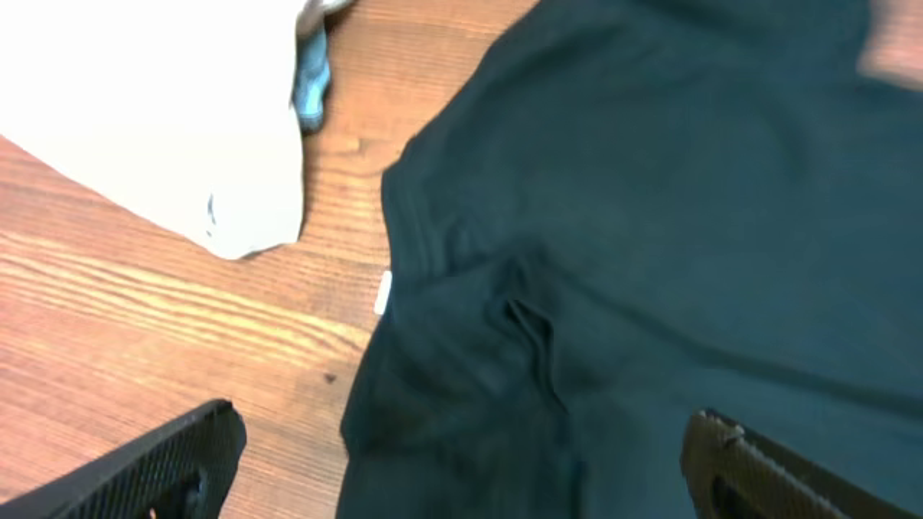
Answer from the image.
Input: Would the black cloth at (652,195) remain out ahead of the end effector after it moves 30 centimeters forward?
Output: no
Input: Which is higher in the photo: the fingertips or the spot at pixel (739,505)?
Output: the fingertips
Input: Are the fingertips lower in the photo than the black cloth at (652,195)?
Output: yes
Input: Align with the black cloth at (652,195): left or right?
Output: right
